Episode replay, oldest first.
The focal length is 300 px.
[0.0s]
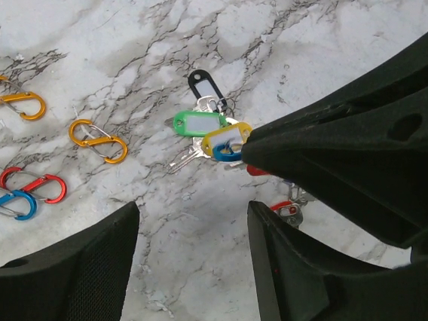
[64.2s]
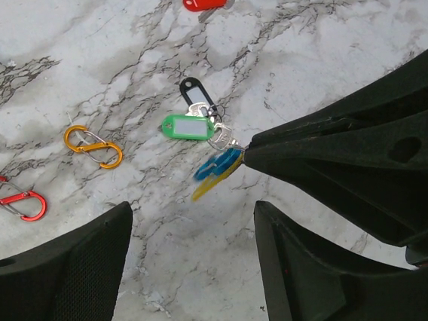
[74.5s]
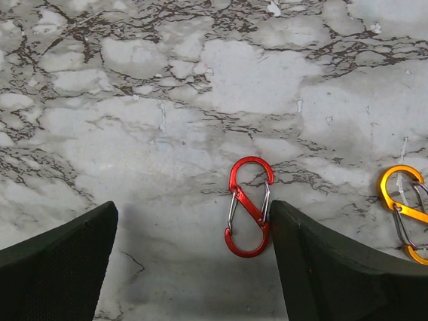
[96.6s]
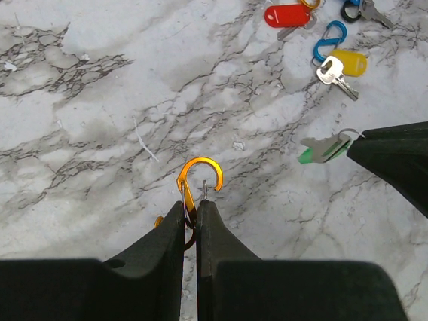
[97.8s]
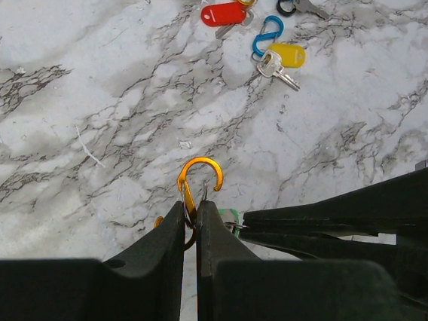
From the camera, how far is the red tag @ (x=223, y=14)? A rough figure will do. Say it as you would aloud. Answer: Three hundred two millimetres.
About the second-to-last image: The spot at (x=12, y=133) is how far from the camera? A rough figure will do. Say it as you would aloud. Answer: Two hundred seventeen millimetres.
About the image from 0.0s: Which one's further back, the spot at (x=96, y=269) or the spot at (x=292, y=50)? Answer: The spot at (x=292, y=50).
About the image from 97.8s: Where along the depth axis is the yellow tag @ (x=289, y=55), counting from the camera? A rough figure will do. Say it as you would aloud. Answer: Three hundred thirteen millimetres.
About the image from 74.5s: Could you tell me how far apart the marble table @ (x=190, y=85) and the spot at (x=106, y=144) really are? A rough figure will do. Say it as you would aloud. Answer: Fifty-seven millimetres.
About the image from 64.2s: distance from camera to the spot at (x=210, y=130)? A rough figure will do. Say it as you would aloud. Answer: Two hundred seventy-eight millimetres.
